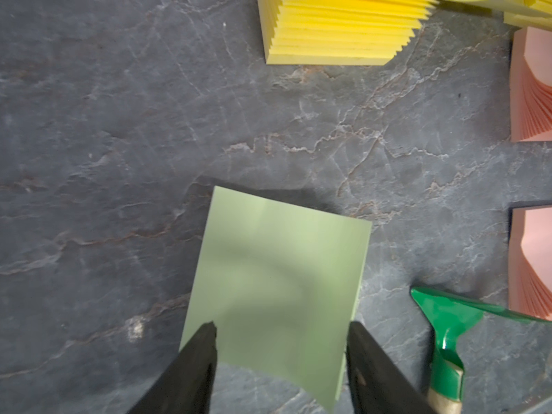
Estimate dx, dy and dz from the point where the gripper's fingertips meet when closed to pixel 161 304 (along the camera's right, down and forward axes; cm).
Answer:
(-5.5, -0.6, 1.5)

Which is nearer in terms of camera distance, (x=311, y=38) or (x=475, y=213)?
(x=311, y=38)

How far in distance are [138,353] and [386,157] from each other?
16.6cm

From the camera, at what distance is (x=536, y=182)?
0.19 m

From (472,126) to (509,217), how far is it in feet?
0.25

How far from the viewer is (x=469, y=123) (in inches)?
6.48

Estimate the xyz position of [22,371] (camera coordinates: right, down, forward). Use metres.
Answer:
(-0.105, 0.064, 0.097)

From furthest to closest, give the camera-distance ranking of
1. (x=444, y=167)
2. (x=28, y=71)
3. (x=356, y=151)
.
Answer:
(x=444, y=167), (x=356, y=151), (x=28, y=71)

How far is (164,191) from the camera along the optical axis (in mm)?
110

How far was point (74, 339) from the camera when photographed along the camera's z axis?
10.2 cm

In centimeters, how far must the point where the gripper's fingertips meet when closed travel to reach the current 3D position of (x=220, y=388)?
5.4

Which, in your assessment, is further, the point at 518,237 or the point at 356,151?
the point at 518,237

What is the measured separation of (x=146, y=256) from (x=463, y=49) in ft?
0.77

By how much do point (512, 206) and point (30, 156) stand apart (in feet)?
0.98

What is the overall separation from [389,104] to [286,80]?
0.07 m

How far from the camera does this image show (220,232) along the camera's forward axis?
115 millimetres

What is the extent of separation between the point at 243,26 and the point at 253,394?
0.592 ft

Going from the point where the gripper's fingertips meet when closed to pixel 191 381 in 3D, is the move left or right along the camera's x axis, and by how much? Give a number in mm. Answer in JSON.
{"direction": "left", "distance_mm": 26}

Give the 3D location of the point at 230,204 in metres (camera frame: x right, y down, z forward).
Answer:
(-0.022, -0.001, 0.115)

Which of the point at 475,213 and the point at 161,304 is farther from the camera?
the point at 475,213

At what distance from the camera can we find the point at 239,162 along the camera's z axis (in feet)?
0.39

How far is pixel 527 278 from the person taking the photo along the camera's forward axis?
17.0cm

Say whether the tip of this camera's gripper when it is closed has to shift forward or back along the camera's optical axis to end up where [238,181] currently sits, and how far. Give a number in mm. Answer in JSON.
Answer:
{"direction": "forward", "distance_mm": 23}

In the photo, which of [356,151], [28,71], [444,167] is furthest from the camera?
[444,167]

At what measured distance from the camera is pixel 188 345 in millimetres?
81

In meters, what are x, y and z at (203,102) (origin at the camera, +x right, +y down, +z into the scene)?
(-0.036, -0.048, 0.113)

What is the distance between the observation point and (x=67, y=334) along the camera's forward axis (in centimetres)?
10.1
